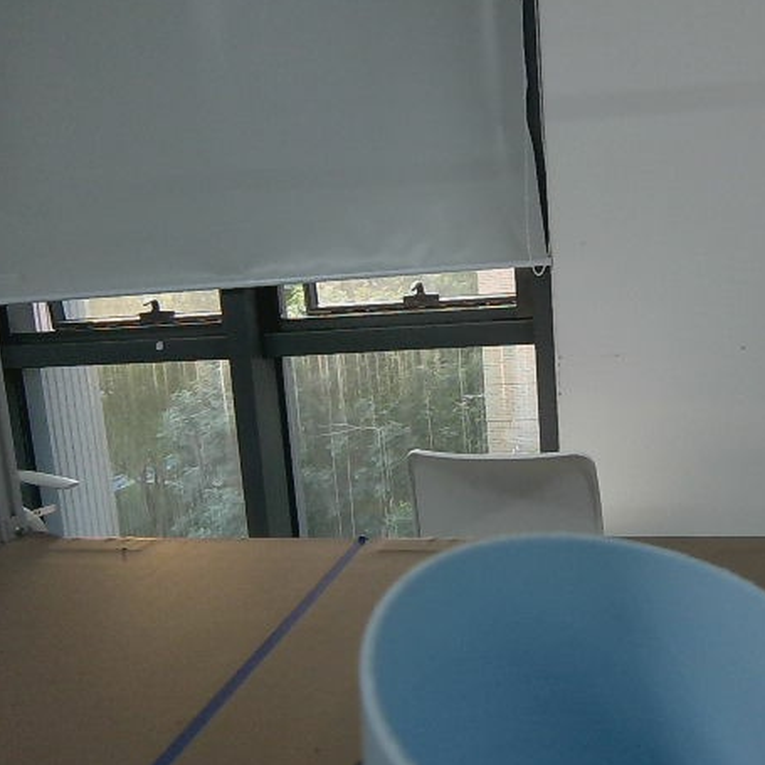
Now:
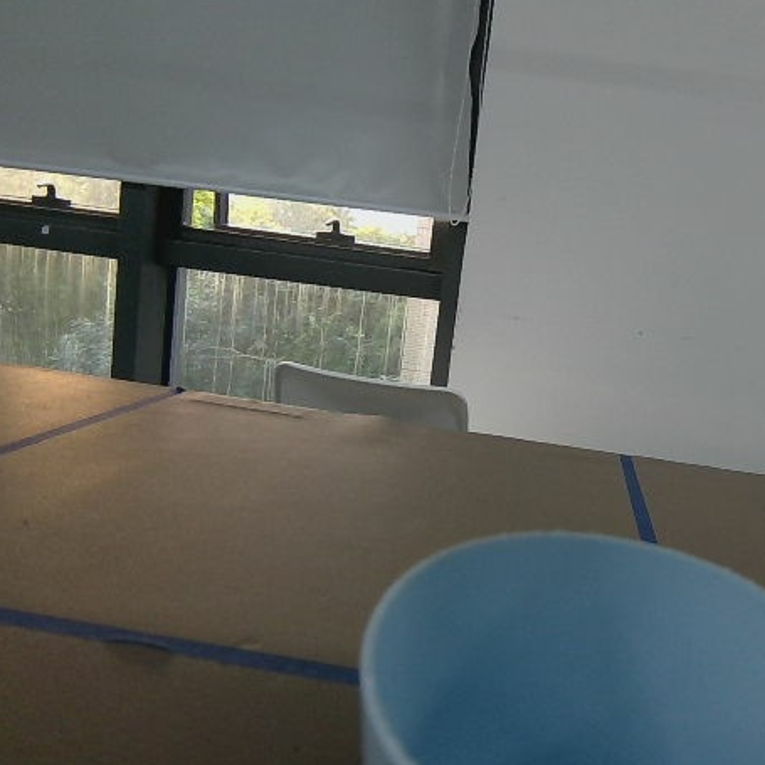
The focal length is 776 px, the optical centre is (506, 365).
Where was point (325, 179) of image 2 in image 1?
[406, 251]
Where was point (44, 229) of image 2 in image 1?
[159, 345]
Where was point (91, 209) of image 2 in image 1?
[194, 315]
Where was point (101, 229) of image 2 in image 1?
[210, 335]
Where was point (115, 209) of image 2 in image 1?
[214, 311]
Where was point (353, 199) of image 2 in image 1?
[437, 264]
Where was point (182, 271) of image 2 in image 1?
[287, 359]
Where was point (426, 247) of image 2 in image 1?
[511, 294]
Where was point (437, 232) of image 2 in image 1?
[521, 279]
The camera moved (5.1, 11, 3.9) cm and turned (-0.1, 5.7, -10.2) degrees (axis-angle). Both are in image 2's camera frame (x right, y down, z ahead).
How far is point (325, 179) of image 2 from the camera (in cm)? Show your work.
In image 1: (406, 251)
Lens distortion: small
Without the rotation = (406, 251) rotated by (0.1, -5.7, 10.2) degrees = (349, 225)
Shift in y = 225 - 179 = 46 px
Pixels from centre = 225 - 365 = -140 px
Depth = (focal length * move down - pixels from centre * move ahead) / shift = (776 * 11 - (-140) * 3.9) / 46 = (8536 - (-546)) / 46 = 9082 / 46 = 197.4 cm
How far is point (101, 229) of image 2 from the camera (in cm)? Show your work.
In image 1: (210, 335)
Lens distortion: small
Without the rotation = (210, 335) rotated by (0.1, -5.7, 10.2) degrees = (129, 271)
Shift in y = 271 - 229 = 42 px
Pixels from centre = 271 - 365 = -94 px
Depth = (focal length * move down - pixels from centre * move ahead) / shift = (776 * 11 - (-94) * 3.9) / 42 = (8536 - (-366.6)) / 42 = 8902.6 / 42 = 212.0 cm
